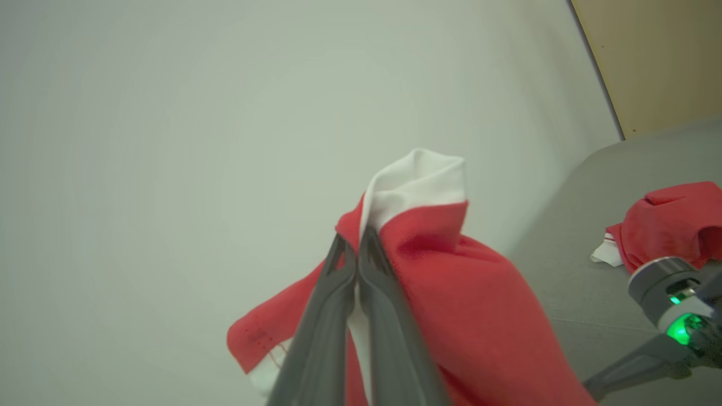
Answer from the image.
closer to camera (the surface at x=138, y=355 vs the surface at x=357, y=126) = surface at x=138, y=355
far object the surface at x=353, y=144 vs the surface at x=241, y=216 = surface at x=353, y=144
distance the surface at x=241, y=216 to the surface at x=551, y=132 (centimeters) = 114.6
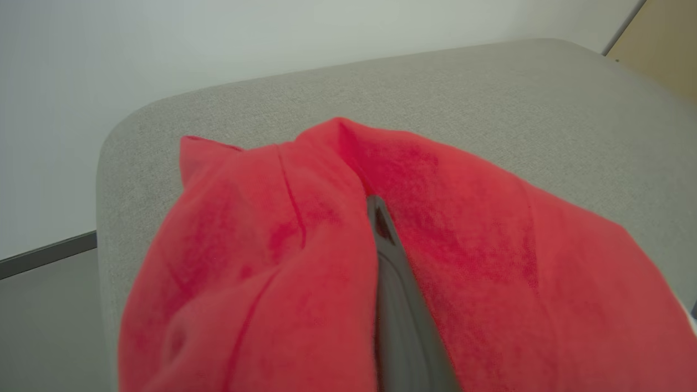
far object the surface at x=171, y=89 vs the surface at x=610, y=72 = surface at x=610, y=72
distance the surface at x=508, y=95 to the surface at x=612, y=108 (centimeters) = 19.0
